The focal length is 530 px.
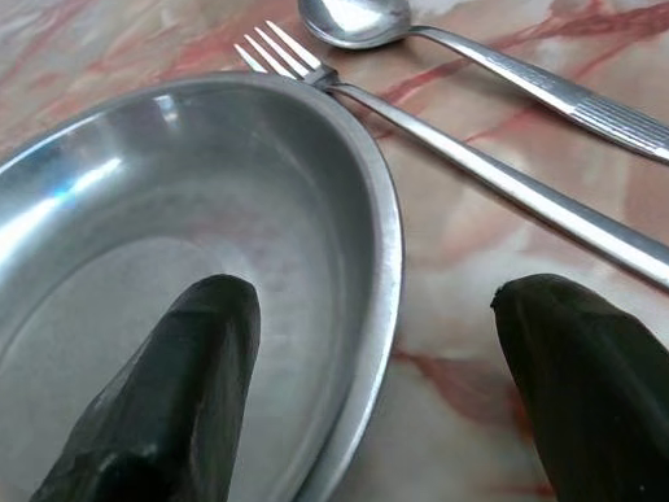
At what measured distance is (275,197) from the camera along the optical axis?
16.1 centimetres

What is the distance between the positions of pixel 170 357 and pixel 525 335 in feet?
0.189

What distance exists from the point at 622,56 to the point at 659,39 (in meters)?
0.012

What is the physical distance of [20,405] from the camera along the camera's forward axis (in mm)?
156

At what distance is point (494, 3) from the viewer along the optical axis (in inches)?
7.81

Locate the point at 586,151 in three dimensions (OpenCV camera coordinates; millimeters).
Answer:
(69, -27, 144)

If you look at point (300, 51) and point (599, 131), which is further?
point (300, 51)

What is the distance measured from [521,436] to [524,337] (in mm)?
26

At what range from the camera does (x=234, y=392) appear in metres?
0.078

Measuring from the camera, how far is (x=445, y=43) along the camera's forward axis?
7.02 inches

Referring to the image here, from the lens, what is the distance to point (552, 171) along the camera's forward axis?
0.143 metres

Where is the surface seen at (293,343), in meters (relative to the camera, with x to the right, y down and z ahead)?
(-0.011, 0.024, 0.134)

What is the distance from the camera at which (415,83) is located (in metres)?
0.188

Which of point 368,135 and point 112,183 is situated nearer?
point 368,135

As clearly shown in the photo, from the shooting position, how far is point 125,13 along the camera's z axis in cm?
34.4

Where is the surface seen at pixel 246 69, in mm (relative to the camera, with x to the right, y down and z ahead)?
(-38, -79, 226)

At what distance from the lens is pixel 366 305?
98 millimetres

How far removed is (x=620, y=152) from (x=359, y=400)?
10.4 centimetres

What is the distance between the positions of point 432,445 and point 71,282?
14.0cm

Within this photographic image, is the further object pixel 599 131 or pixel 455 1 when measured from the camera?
pixel 455 1
